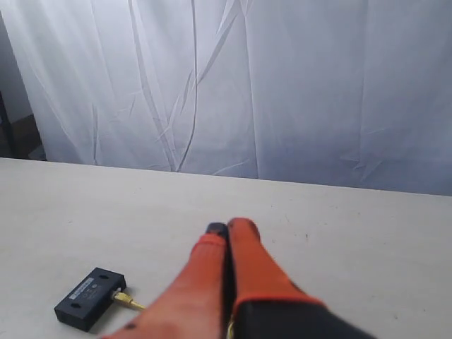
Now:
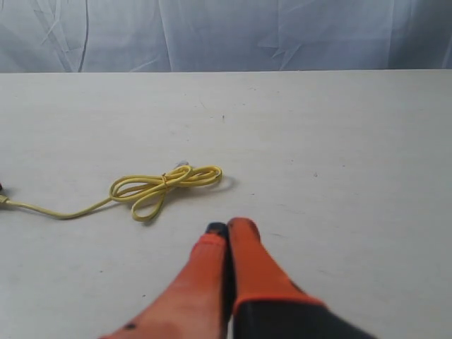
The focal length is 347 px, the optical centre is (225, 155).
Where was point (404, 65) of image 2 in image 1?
out of view
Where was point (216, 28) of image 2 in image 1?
[301, 141]
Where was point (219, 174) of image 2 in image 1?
hidden
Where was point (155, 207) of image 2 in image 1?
hidden
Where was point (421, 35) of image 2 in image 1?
out of view
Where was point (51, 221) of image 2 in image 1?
hidden
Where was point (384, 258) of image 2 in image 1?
out of view
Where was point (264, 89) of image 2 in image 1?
[345, 208]
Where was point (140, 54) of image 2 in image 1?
[232, 156]
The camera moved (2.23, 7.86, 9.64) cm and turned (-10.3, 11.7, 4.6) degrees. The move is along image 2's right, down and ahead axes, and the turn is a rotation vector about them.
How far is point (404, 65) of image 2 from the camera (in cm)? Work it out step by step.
Match in image 1: out of view, so can't triangulate
Depth ~ 73.5 cm
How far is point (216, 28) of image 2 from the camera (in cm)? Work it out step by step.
Match in image 1: (301, 141)
Lens distortion: small
With the camera's turn undone = (301, 141) rotated by (10.3, -11.7, -4.6) degrees = (226, 75)
Parallax in y = 75 - 28 = 47 px
Pixels from centre = 75 - 155 = -80 px
Depth = (focal length * move down - pixels from centre * move ahead) / parallax = (347 * 7.86 - (-80) * 9.64) / 47 = (2727.42 - (-771.2)) / 47 = 3498.62 / 47 = 74.4 cm
